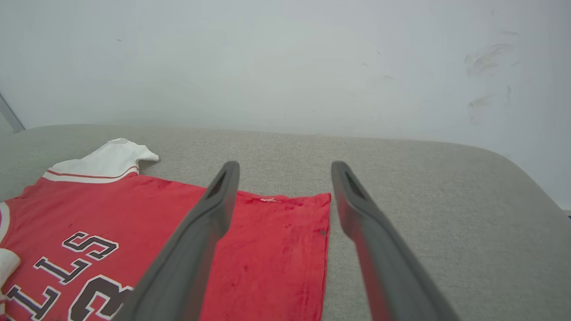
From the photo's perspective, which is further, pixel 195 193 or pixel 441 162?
pixel 441 162

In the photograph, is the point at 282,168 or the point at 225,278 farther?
the point at 282,168

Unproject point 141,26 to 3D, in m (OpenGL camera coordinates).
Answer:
(-0.351, 0.326, -0.544)

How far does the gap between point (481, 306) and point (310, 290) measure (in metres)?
0.151

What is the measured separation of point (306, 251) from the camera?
24.0cm

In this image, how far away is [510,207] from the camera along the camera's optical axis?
0.947ft

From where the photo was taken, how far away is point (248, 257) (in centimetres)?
23.7

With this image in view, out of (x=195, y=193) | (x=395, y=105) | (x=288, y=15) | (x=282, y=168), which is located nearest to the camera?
(x=195, y=193)

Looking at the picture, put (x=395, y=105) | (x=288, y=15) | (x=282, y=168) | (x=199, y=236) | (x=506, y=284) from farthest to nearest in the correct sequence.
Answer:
(x=395, y=105) > (x=288, y=15) > (x=282, y=168) > (x=506, y=284) > (x=199, y=236)

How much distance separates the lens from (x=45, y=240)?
0.262 metres

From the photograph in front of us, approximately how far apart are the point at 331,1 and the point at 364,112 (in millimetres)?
250

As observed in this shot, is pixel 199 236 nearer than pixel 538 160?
Yes

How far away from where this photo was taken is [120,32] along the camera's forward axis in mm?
561

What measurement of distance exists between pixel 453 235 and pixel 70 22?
927mm

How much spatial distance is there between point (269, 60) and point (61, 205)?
0.461 metres

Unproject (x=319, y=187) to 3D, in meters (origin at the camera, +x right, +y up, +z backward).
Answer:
(0.047, -0.037, -0.318)

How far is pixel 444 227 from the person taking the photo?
0.264 m

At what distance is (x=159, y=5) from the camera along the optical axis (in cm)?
50.9

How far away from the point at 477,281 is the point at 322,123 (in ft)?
1.465

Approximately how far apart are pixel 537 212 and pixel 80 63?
1.033 meters

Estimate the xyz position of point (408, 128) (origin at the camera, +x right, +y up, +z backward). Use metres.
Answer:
(0.298, 0.079, -0.564)

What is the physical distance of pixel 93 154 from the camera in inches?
15.90

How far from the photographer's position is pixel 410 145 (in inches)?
16.24
